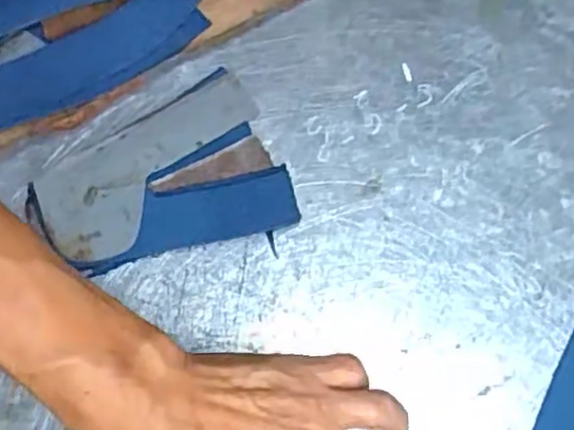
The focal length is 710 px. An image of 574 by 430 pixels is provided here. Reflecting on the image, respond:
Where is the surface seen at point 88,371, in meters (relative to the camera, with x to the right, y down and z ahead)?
(-0.083, 0.065, 0.294)

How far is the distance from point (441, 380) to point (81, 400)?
199 millimetres

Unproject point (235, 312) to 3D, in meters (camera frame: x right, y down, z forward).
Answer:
(-0.030, 0.056, 0.406)

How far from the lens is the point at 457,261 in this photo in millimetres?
412

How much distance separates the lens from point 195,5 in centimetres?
45.3

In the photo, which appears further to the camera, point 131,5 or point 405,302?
point 131,5

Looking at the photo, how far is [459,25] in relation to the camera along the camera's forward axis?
0.45 meters

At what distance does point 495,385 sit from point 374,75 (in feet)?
0.65

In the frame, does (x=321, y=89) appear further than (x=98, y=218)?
Yes

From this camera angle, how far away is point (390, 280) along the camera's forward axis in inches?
16.16

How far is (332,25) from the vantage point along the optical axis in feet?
1.47

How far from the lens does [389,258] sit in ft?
1.35

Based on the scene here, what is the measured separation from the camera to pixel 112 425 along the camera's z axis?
29.8 centimetres

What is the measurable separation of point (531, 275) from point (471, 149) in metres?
0.08

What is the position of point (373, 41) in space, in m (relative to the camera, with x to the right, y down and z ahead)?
(0.055, -0.109, 0.448)

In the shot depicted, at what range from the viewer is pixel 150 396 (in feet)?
0.99

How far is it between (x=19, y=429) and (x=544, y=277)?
1.005 feet

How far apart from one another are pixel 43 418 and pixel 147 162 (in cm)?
15.4

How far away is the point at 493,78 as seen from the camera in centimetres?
44.0

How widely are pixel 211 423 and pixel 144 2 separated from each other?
271 millimetres
